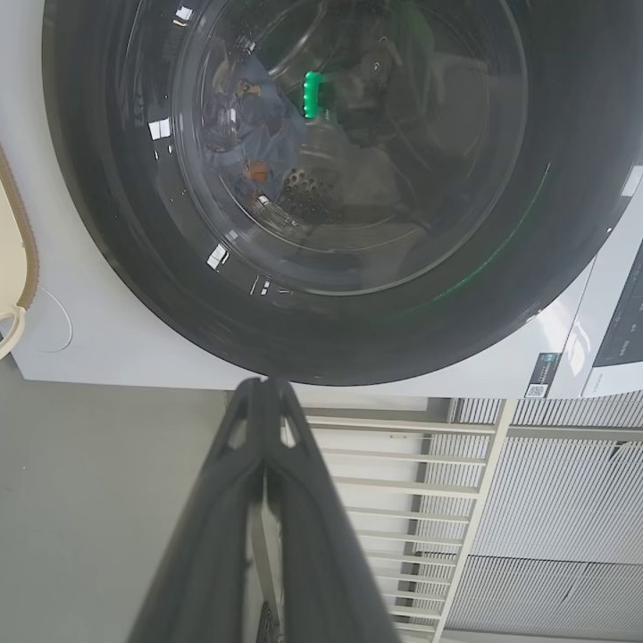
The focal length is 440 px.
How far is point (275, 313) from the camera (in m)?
0.430
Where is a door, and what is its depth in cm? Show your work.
Position in the image: (133, 224)
Endpoints: (70, 192), (621, 192)
Span in the image = 621 - 70 = 551 px
Actual span: about 44.6 cm
Depth = focal length * actual span / span in the image = 440 * 44.6 / 551 = 35.6 cm
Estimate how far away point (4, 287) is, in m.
0.443
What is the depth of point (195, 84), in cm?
40.4
